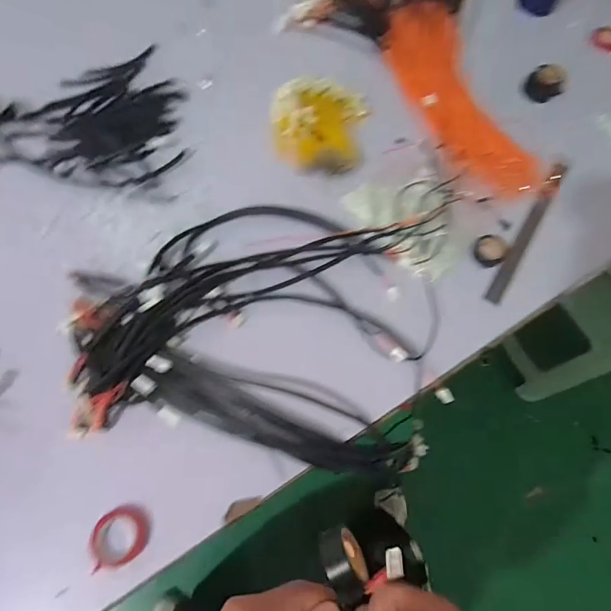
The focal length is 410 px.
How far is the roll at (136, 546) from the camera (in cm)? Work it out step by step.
Endpoints: (120, 505), (119, 567)
Real size ≈ 7.2 cm
Apparent size = √((120 − 119)² + (567 − 505)²) = 62 px
Depth = focal length × real size ÷ apparent size = 410 × 7.2 ÷ 62 = 47.6 cm
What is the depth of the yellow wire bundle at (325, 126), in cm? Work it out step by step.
Endpoints: (270, 113), (368, 113)
Real size ≈ 16.2 cm
Apparent size = 368 − 270 = 98 px
Depth = focal length × real size ÷ apparent size = 410 × 16.2 ÷ 98 = 67.8 cm
